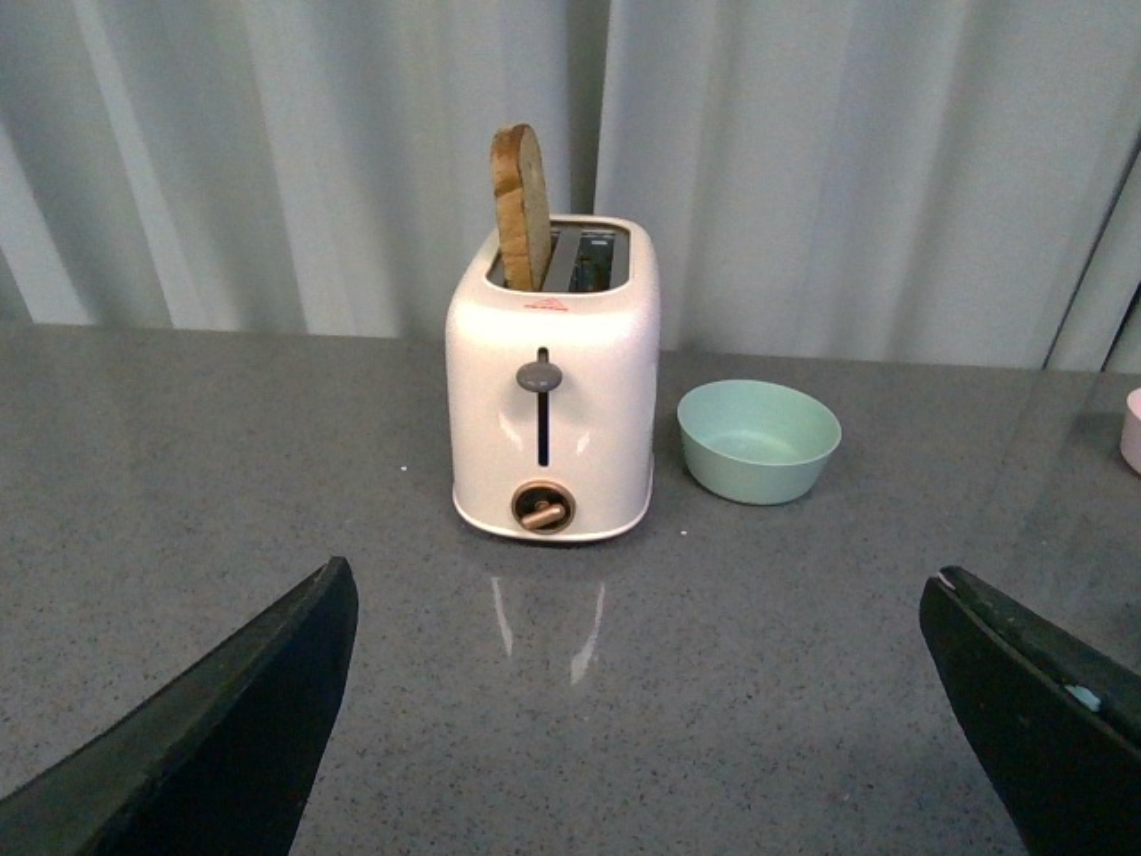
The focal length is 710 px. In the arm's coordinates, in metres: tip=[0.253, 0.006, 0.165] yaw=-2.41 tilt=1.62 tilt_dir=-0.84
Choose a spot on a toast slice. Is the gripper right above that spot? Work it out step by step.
Toast slice: pixel (521, 205)
Spot straight below the gripper: below the picture
Gap right in the picture: about -0.036 m
Gap up in the picture: about 0.366 m
Picture right, in the arm's axes = (cos(yaw), sin(yaw)) = (cos(-2.41), sin(-2.41)) = (-0.744, -0.668)
Picture up, in the arm's axes = (-sin(yaw), cos(yaw)) = (0.668, -0.744)
Move = gap right * picture right + gap up * picture up = -0.036 * (-0.744, -0.668) + 0.366 * (0.668, -0.744) = (0.271, -0.248) m
New position = tip + move = (0.253, 0.006) + (0.271, -0.248) = (0.524, -0.242) m
Distance to move = sqrt(0.271^2 + (-0.248)^2) = 0.367 m
Lined up (within 0.02 m)? 0.367 >= 0.02, so no
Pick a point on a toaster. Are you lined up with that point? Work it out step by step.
Toaster: pixel (553, 384)
Spot straight below the gripper: below the picture
Gap right in the picture: about -0.014 m
Gap up in the picture: about 0.265 m
Picture right, in the arm's axes = (cos(yaw), sin(yaw)) = (cos(-2.41), sin(-2.41)) = (-0.744, -0.668)
Picture up, in the arm's axes = (-sin(yaw), cos(yaw)) = (0.668, -0.744)
Move = gap right * picture right + gap up * picture up = -0.014 * (-0.744, -0.668) + 0.265 * (0.668, -0.744) = (0.187, -0.188) m
New position = tip + move = (0.253, 0.006) + (0.187, -0.188) = (0.440, -0.182) m
Distance to move = sqrt(0.187^2 + (-0.188)^2) = 0.265 m
Lined up (within 0.02 m)? 0.265 >= 0.02, so no
